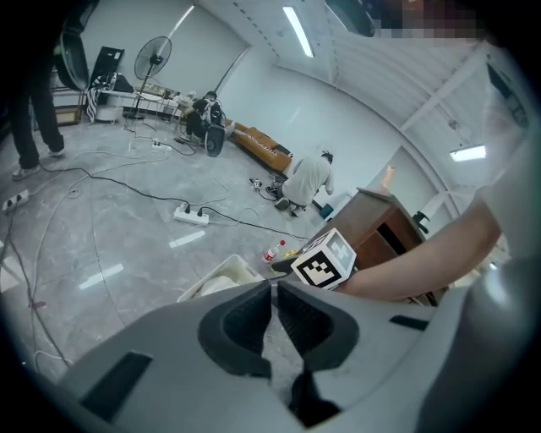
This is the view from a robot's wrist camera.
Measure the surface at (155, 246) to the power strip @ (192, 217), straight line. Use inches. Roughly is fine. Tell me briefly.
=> roughly 12 inches
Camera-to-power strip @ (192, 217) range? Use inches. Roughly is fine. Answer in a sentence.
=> It's 30 inches away.
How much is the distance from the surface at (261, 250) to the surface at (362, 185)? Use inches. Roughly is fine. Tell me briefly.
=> Around 115 inches, point to point.
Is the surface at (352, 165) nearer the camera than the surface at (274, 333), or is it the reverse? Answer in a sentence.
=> The surface at (274, 333) is nearer.
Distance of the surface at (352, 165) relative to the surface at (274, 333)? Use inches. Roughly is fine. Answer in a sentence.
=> My estimate is 131 inches.
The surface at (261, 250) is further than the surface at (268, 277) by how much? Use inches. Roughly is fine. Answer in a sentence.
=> The gap is 6 inches.
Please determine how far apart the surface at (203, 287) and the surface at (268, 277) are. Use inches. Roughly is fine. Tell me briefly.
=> About 18 inches apart.
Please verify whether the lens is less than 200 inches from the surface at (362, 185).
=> Yes.
